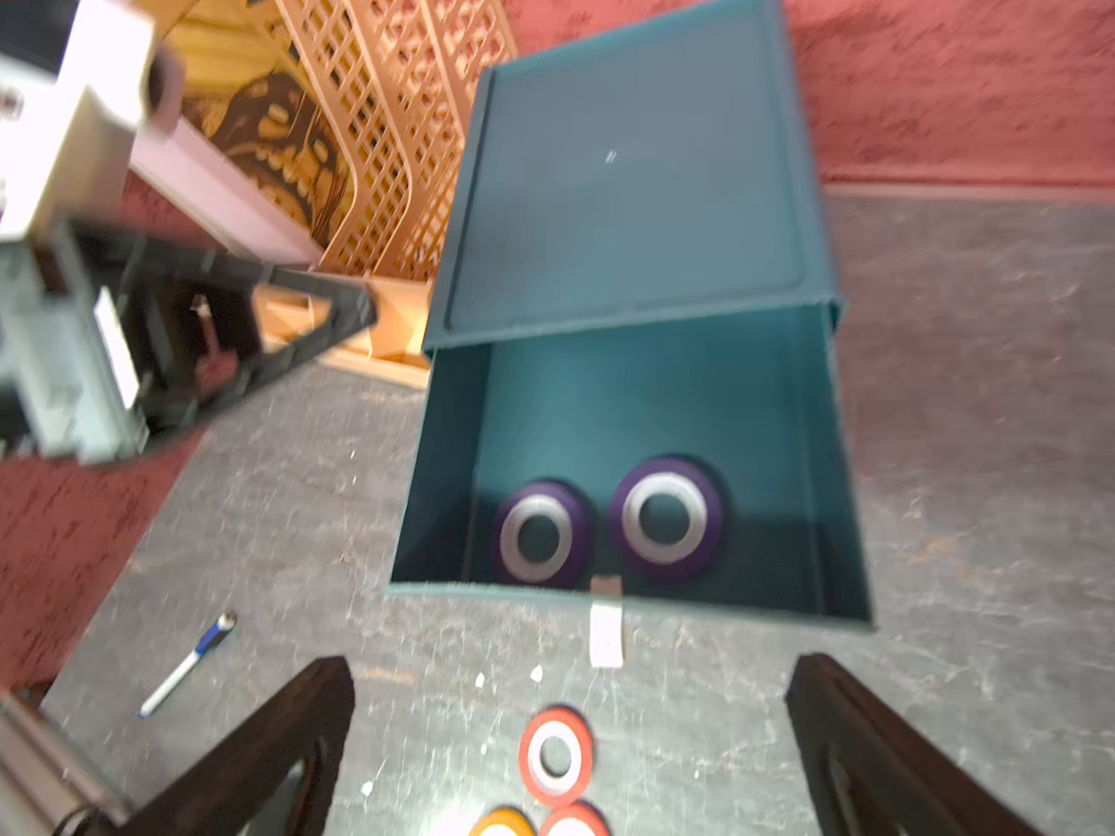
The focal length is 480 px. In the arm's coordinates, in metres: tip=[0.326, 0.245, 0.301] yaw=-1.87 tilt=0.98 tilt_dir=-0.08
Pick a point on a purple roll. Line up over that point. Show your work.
Purple roll: at (667, 474)
Going straight down, the gripper lands at: (690, 683)
Offset right in the picture ≈ 0.012 m (measured parallel to the ground, though from here the point appears left of the landing spot)
Offset up in the picture ≈ 0.086 m
Picture right, in the arm's axes = (cos(yaw), sin(yaw)) = (cos(-1.87), sin(-1.87)) = (-0.295, -0.956)
Picture up, in the arm's axes = (-sin(yaw), cos(yaw)) = (0.956, -0.295)
Move = offset right · picture right + offset up · picture up = 0.012 · (-0.295, -0.956) + 0.086 · (0.956, -0.295) = (0.079, -0.037) m
New position = tip + move = (0.326, 0.245) + (0.079, -0.037) = (0.405, 0.208) m
Length of the move = √(0.079² + (-0.037)²) = 0.087 m
Lined up before moving (within 0.02 m)? 0.087 ≥ 0.02, so no
